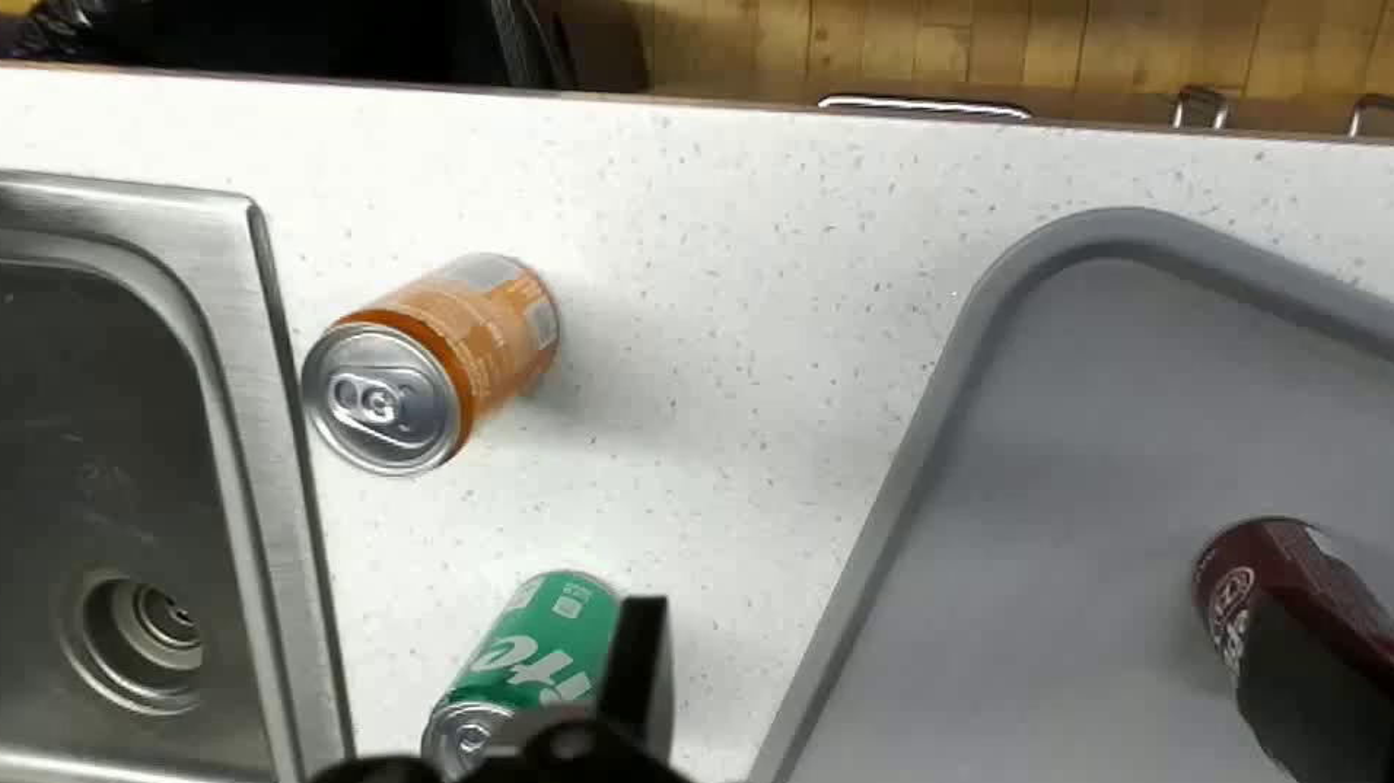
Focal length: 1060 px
If a curtain were drawn across the photo starting from the right edge, would the orange can at (420,362) be hidden before the centre is?
a: yes b: no
b

Would nudging the camera rightward bring the grey tray at (1178,388) closer to the middle of the view?
a: yes b: no
a

To move the grey tray at (1178,388) away from the middle of the image, do I slide it right or left?
a: left b: right
b

Which of the green can at (537,665) or the orange can at (420,362) sits with a smaller gap to the image's lower border?
a: the orange can b: the green can
b

